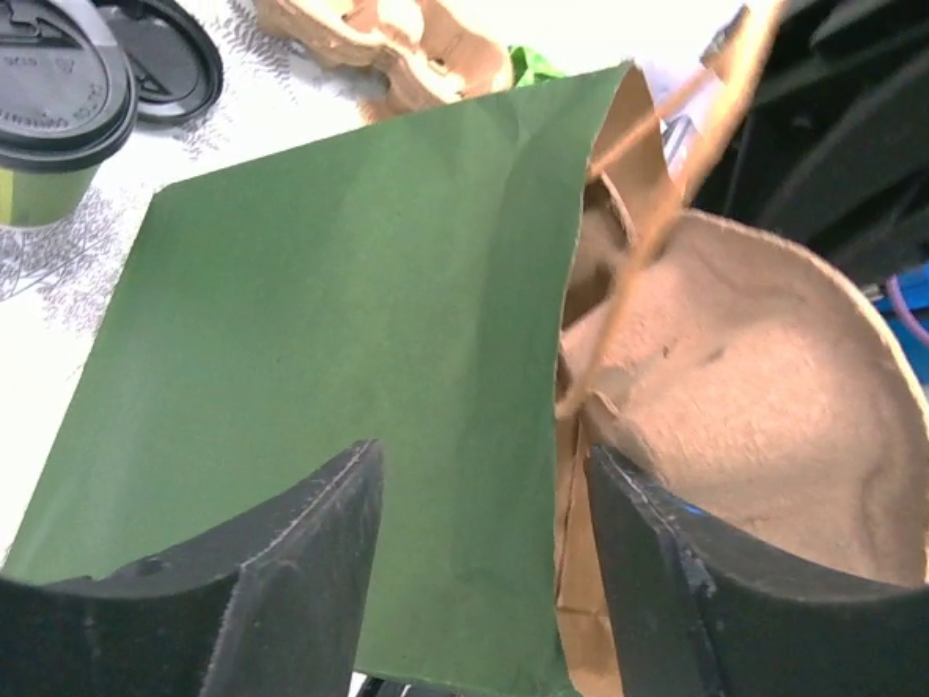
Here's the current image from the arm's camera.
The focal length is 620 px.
How far ahead along the tool axis is the takeout coffee cup @ [47, 134] from the TCP?
Answer: Approx. 155 mm
In which lateral direction, left or right, does the takeout coffee cup @ [47, 134] sit relative to the gripper?
Answer: Left
